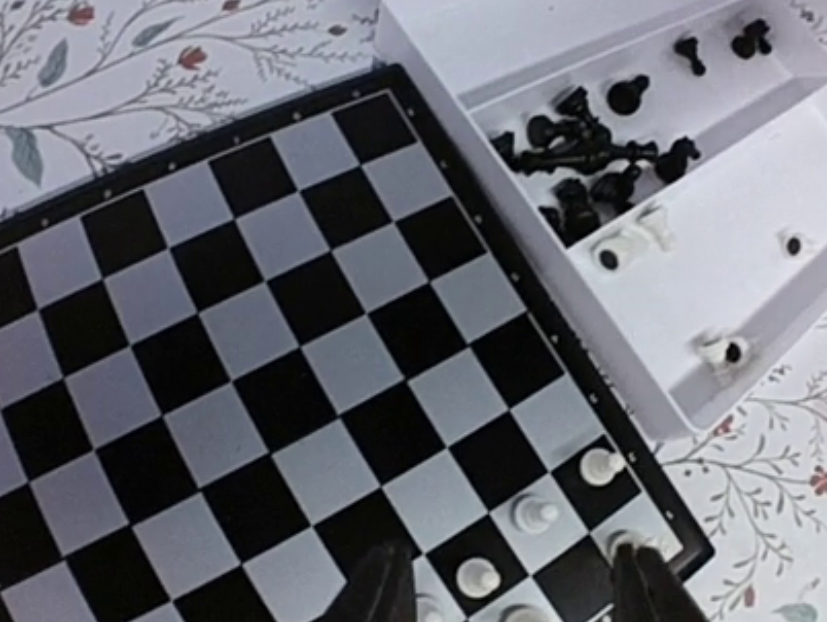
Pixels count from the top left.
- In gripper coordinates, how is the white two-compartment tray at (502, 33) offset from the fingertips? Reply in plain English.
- To get to the white two-compartment tray: 0.007 metres left, 0.015 metres up and 0.336 metres forward.
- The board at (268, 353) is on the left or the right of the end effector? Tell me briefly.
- Confirmed: left.
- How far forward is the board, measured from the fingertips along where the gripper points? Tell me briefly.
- Around 0.154 metres forward.
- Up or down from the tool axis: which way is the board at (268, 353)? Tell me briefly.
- It's down in the gripper's frame.
